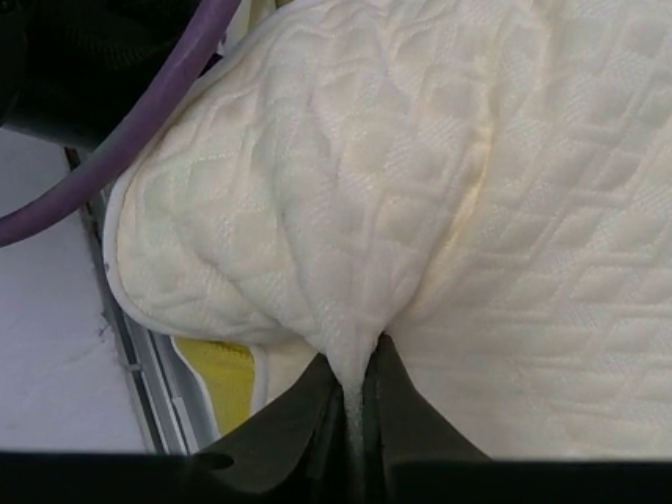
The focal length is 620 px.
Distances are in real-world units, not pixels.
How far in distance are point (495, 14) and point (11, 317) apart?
34.9cm

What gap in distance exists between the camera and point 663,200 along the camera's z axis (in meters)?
0.156

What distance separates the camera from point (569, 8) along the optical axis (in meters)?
0.153

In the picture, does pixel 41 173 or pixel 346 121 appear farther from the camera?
pixel 41 173

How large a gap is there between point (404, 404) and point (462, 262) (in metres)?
0.067

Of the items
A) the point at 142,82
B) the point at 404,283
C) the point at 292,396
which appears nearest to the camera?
the point at 292,396

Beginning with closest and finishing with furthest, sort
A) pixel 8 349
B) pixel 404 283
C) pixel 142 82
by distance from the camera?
1. pixel 404 283
2. pixel 142 82
3. pixel 8 349

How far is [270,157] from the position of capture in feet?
0.462

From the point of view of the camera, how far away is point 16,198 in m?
0.400

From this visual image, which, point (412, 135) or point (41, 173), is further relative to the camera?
point (41, 173)

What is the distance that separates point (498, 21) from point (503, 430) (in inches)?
4.30

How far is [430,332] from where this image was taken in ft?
0.542

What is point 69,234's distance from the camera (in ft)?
1.248

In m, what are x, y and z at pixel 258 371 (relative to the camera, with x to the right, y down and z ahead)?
(-0.019, 0.029, 0.152)

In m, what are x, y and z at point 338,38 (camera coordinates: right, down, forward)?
(0.001, -0.051, 0.150)

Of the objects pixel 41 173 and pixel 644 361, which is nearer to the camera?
pixel 644 361

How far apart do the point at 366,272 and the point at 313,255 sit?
0.040 ft

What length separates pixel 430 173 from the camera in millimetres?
139

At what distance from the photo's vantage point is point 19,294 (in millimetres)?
389

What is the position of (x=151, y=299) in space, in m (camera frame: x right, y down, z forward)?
(-0.044, 0.011, 0.150)

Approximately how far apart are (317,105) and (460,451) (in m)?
0.089

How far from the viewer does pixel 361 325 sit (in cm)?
13.0

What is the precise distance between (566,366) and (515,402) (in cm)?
1.7
